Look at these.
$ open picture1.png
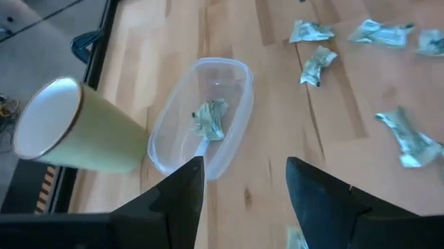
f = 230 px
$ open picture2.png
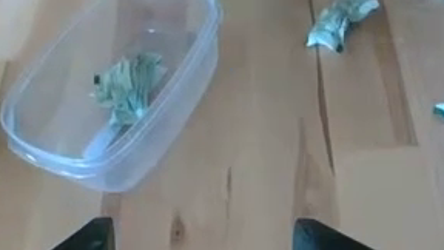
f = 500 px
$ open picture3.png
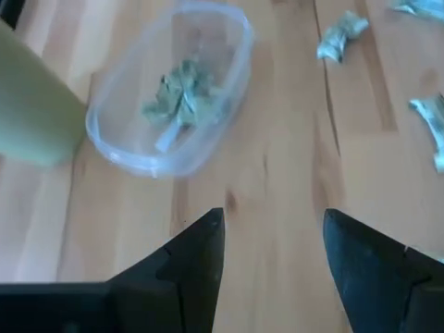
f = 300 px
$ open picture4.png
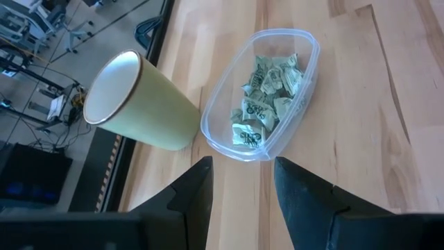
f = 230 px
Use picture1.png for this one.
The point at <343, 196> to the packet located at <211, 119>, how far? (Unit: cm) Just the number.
22.0

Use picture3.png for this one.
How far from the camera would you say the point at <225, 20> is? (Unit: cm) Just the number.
30.0

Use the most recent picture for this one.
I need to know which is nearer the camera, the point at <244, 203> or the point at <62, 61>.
point at <244, 203>

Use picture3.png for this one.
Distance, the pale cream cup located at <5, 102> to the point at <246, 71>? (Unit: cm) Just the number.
17.9

